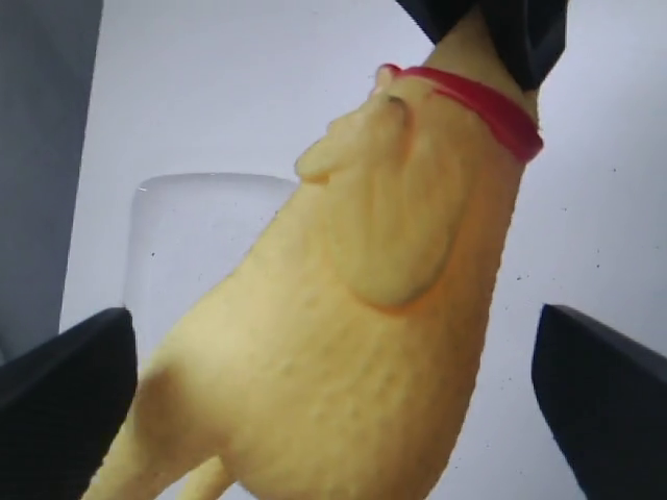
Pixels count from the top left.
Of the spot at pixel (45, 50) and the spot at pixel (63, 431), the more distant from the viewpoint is the spot at pixel (45, 50).
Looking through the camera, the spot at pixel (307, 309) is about 4.1 in away.
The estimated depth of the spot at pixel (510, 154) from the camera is 4.4 in.
